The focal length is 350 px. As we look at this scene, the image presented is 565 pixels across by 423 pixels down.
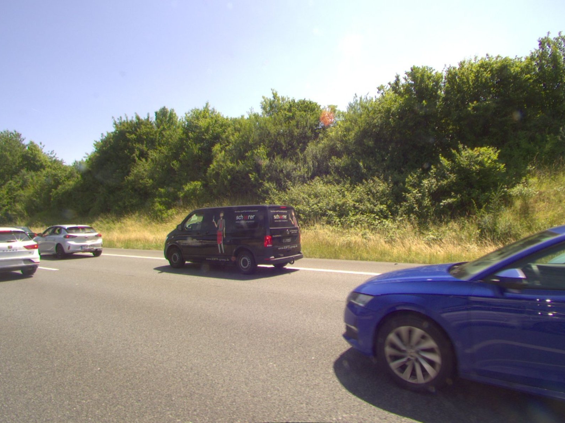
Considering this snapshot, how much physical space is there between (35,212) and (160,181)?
2474 centimetres

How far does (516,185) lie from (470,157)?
113 inches

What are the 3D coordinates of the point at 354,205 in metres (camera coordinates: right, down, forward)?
(4.10, -0.31, 19.67)

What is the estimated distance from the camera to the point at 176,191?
102ft

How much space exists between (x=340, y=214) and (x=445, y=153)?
8004 millimetres

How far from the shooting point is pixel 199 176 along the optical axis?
105 feet

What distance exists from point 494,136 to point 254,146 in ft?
57.9

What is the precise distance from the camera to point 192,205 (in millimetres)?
29293

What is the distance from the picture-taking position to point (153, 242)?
70.5 ft

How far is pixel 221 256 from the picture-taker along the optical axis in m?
10.4

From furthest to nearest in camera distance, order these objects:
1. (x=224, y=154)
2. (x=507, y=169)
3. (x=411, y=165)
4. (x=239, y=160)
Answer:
(x=224, y=154) → (x=239, y=160) → (x=411, y=165) → (x=507, y=169)

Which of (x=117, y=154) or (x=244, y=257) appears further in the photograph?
(x=117, y=154)

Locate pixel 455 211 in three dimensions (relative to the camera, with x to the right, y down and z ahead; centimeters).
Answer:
(866, 2, 1706)

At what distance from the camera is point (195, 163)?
112 feet

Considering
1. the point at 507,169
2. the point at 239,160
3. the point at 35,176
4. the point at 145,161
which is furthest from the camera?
the point at 35,176

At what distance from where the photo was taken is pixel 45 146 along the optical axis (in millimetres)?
60923

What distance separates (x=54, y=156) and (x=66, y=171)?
2040 centimetres

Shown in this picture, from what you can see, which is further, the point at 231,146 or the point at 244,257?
the point at 231,146

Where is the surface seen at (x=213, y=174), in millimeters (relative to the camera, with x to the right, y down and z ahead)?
(-5831, -3008, 29709)

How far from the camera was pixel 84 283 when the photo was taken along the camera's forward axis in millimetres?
8821

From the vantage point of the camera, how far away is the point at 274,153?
28.2 m

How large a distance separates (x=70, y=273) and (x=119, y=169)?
2855 centimetres

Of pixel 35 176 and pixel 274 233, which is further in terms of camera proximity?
pixel 35 176
